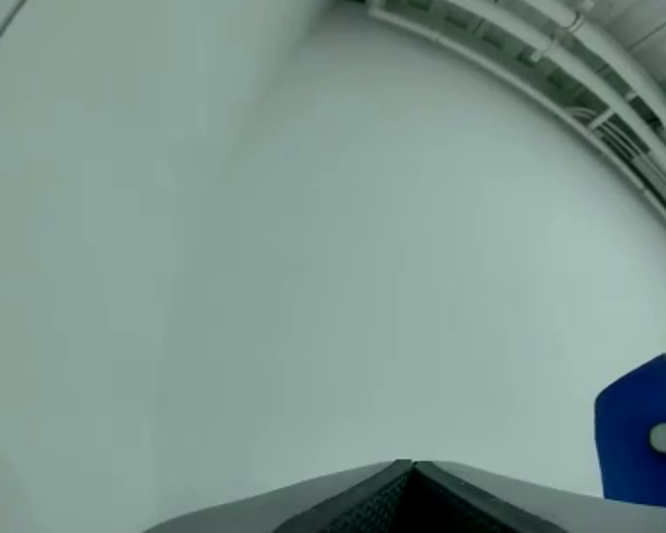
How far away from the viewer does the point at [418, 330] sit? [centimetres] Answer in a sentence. The point at [418, 330] appears at a camera distance of 93.2 cm.
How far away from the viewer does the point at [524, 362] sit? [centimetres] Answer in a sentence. The point at [524, 362] appears at a camera distance of 92.2 cm.
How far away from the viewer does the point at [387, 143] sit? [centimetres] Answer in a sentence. The point at [387, 143] appears at a camera distance of 116.3 cm.
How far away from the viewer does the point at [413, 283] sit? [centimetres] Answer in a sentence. The point at [413, 283] appears at a camera distance of 98.4 cm.
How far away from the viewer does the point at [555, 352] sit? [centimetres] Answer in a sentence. The point at [555, 352] appears at a camera distance of 94.7 cm.
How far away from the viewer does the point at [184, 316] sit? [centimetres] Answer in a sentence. The point at [184, 316] appears at a camera distance of 87.5 cm.
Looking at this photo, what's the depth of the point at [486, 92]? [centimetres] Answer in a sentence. From the lens, the point at [486, 92] is about 142.9 cm away.
